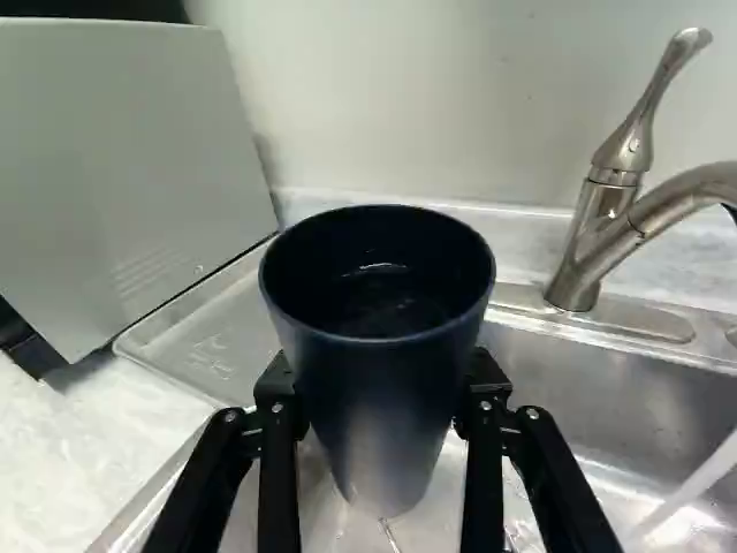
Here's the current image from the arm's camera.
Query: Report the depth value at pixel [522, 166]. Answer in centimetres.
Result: 37.3 centimeters
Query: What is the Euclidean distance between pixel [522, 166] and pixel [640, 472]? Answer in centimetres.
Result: 42.9 centimeters
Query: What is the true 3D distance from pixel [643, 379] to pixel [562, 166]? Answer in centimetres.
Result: 27.4 centimeters
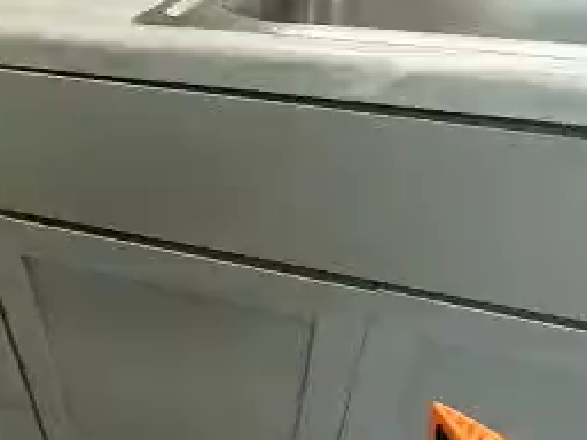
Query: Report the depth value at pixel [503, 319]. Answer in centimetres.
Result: 51.9 centimeters
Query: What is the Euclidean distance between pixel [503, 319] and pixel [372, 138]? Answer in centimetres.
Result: 21.0 centimeters
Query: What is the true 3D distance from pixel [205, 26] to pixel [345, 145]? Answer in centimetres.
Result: 15.1 centimeters
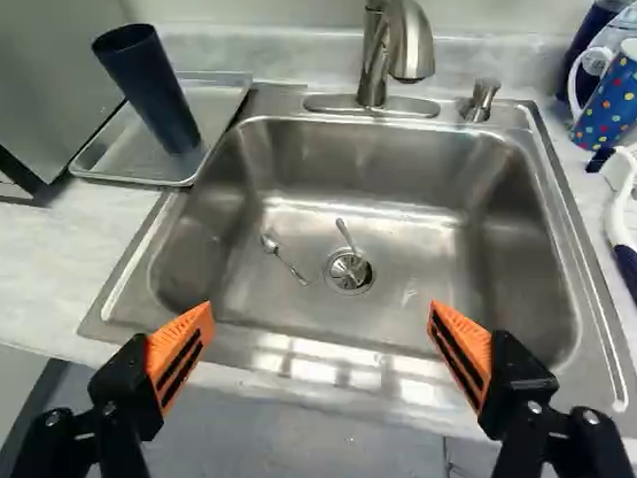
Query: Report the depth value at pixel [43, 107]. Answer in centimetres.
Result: 40.3 centimeters
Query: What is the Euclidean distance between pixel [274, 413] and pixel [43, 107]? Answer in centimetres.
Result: 108.3 centimeters
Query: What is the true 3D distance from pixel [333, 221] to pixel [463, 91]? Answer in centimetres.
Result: 36.8 centimeters
